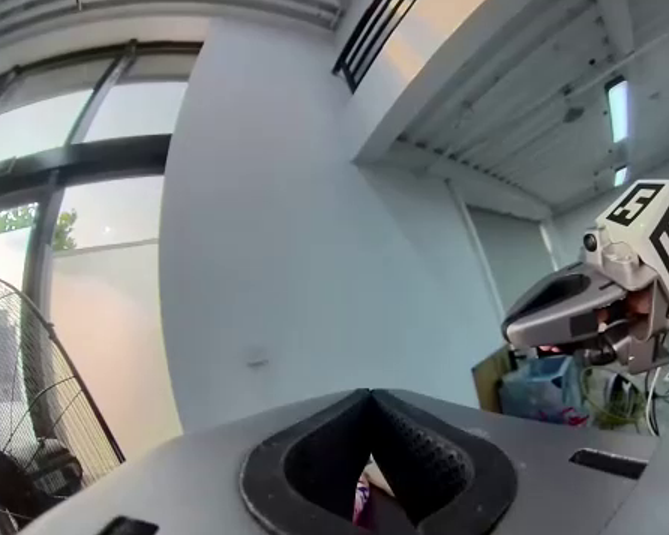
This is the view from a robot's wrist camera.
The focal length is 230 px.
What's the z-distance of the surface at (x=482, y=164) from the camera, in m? Approximately 2.239m.
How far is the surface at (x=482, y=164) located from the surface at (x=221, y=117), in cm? It's about 265.2cm.
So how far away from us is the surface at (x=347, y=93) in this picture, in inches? Looks like 76.0in.
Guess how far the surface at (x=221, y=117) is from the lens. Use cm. 125.8cm or so.
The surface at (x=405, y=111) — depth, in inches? The depth is 47.8in.
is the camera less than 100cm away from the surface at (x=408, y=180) Nope
